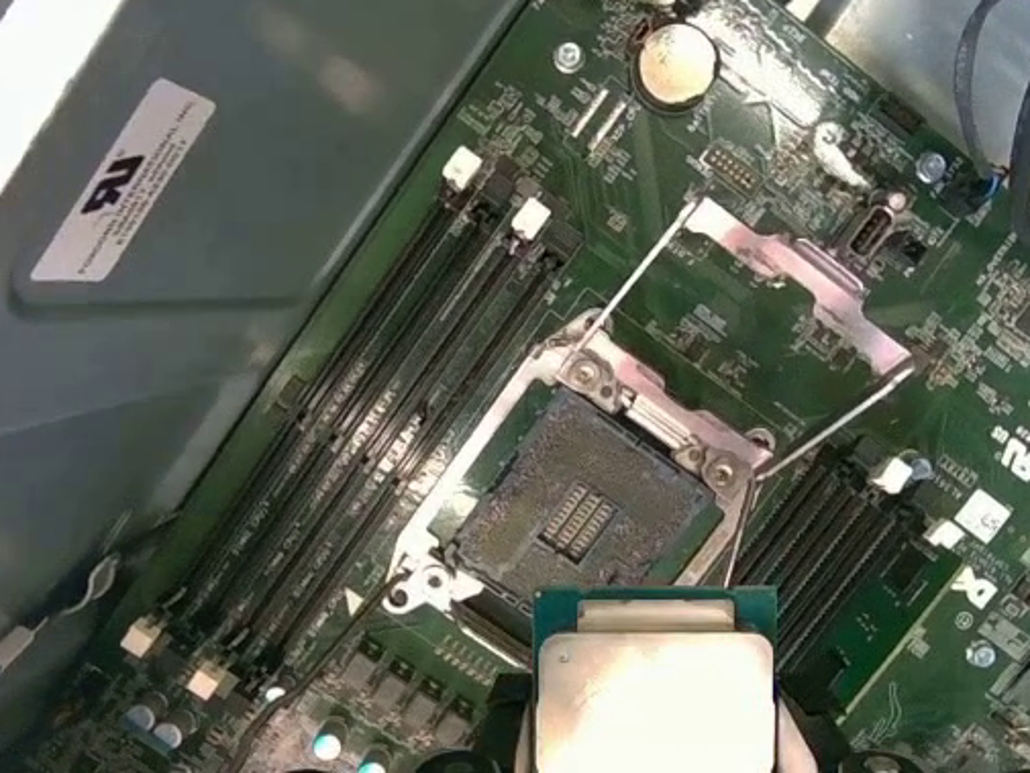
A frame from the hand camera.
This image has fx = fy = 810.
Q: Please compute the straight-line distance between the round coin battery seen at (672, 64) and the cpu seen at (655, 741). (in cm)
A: 16.0
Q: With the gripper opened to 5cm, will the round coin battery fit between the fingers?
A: yes
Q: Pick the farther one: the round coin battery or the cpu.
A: round coin battery
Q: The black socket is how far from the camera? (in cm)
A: 22.5
